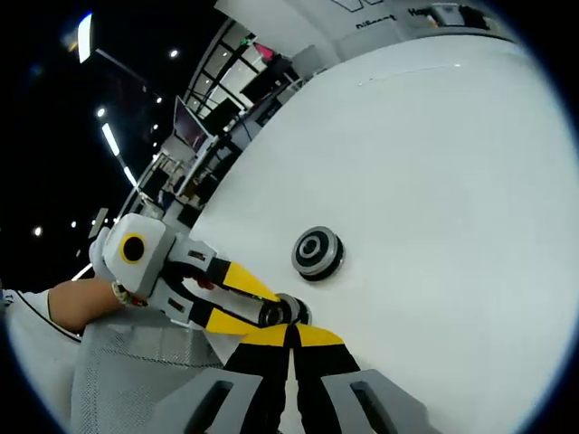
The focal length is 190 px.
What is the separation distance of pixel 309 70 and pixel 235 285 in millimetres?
2464

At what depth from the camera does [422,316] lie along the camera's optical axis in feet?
0.282

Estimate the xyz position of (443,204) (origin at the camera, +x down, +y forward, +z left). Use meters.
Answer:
(-0.018, 0.109, -0.113)

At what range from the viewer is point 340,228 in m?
0.168

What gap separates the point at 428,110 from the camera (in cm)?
16.1

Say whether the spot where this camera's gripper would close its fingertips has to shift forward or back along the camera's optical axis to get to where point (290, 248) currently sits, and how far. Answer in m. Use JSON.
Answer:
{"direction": "forward", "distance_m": 0.072}

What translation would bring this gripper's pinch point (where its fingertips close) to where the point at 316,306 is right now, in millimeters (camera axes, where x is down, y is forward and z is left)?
(-2, 16, -15)

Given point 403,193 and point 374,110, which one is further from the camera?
point 374,110

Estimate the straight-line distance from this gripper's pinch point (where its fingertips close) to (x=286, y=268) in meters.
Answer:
0.065

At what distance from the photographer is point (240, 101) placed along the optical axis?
3246 millimetres

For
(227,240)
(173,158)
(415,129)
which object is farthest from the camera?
(173,158)

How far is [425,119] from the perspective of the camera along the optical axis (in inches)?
6.24

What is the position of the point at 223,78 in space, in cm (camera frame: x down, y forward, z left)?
(-310.4, 282.8, 139.2)

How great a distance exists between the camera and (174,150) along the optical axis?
4222 mm

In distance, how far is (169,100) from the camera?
2879mm

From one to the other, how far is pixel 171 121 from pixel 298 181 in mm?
5341

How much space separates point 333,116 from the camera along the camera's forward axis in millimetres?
318

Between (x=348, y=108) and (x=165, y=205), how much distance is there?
3.925 metres

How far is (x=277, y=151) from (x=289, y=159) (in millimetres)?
84

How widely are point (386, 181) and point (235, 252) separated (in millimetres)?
218

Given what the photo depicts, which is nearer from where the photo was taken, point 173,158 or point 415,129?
point 415,129

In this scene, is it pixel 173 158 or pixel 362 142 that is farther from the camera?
pixel 173 158

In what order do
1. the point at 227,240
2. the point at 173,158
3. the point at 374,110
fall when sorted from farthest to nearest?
1. the point at 173,158
2. the point at 227,240
3. the point at 374,110

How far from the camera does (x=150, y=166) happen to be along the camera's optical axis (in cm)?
398.6

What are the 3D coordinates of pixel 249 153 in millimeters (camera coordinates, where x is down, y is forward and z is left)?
(-241, 561, 134)

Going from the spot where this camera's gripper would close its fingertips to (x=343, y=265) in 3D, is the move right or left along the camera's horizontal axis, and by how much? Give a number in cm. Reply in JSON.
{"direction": "right", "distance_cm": 3.7}

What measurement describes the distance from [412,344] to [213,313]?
13.9 centimetres
